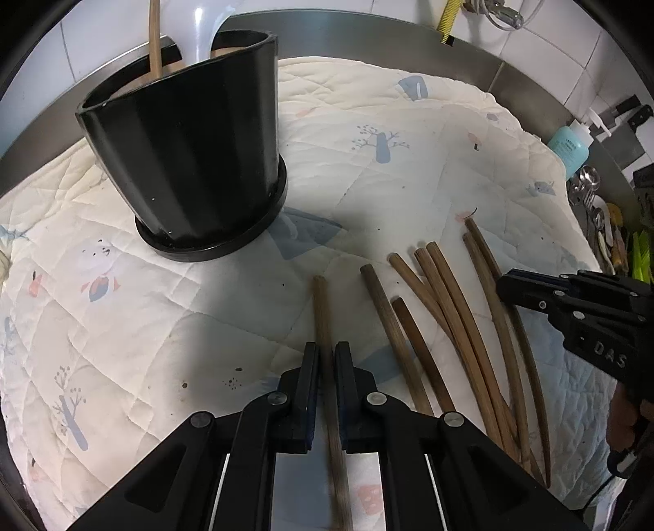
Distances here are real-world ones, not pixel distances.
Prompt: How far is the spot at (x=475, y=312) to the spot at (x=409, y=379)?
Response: 6.7cm.

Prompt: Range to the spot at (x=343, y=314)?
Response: 13.7cm.

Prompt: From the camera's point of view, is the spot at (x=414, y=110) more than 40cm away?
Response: No.

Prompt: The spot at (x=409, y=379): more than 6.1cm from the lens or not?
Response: Yes.

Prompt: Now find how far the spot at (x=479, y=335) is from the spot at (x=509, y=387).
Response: 4.9cm.

